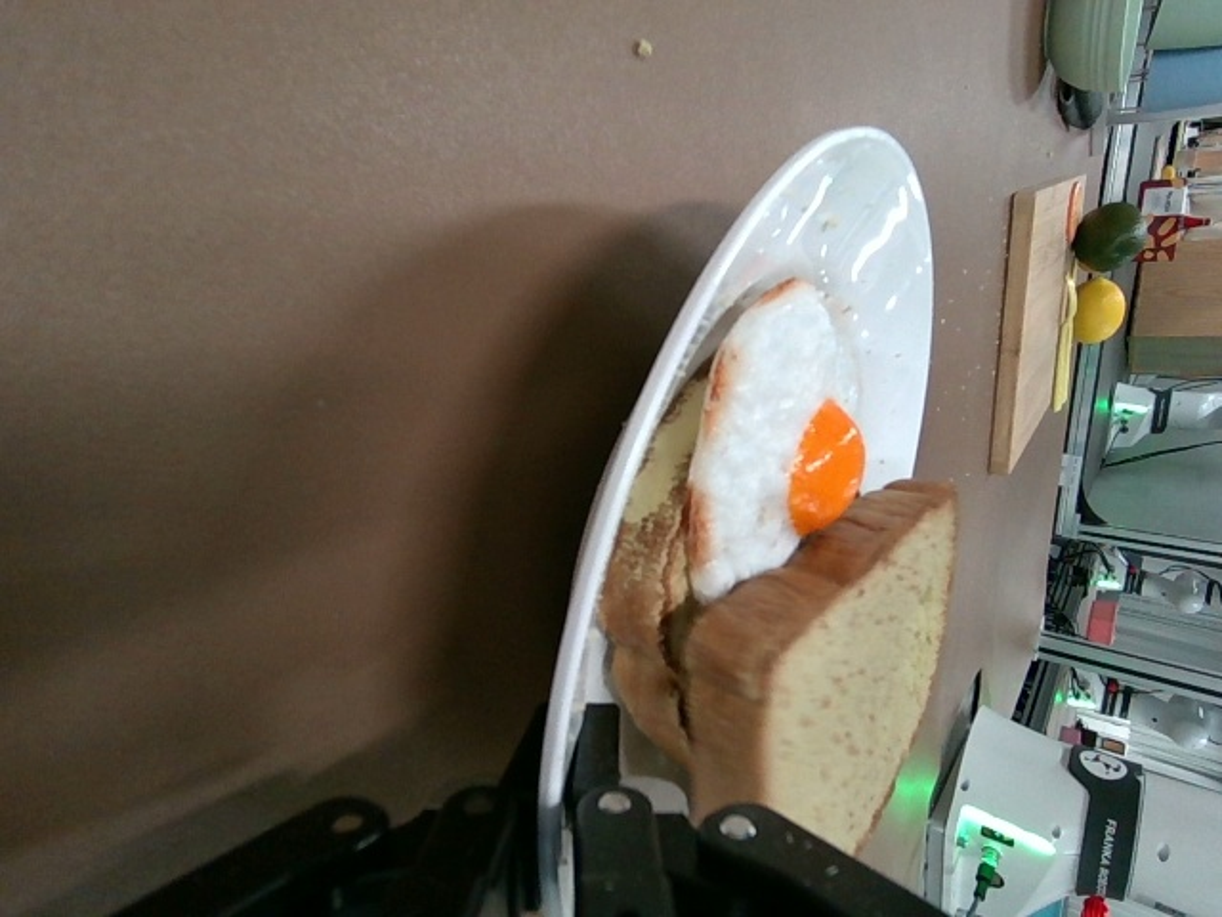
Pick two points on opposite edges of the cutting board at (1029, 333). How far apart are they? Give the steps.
Real size ≈ 24.3 cm
Edge pixels: (1011, 471), (1049, 185)
Size in the image = √((1049 - 1011)² + (471 - 185)²) = 289 px
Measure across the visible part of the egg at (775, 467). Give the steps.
Real size ≈ 6.1 cm
Edge pixels: (775, 287), (775, 566)
Size in the image = 566 - 287 = 279 px
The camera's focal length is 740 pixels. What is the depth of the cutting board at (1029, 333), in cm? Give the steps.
Distance = focal length × real size / size in the image = 740 × 24.3 / 289 = 62.2 cm
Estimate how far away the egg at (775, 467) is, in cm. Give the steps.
Distance = focal length × real size / size in the image = 740 × 6.1 / 279 = 16.2 cm
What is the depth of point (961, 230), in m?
0.450
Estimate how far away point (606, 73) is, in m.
0.166
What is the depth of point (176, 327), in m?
0.102
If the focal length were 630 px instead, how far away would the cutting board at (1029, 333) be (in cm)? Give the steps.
Distance = focal length × real size / size in the image = 630 × 24.3 / 289 = 53.0 cm
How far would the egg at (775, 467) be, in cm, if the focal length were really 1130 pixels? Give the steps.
Distance = focal length × real size / size in the image = 1130 × 6.1 / 279 = 24.7 cm
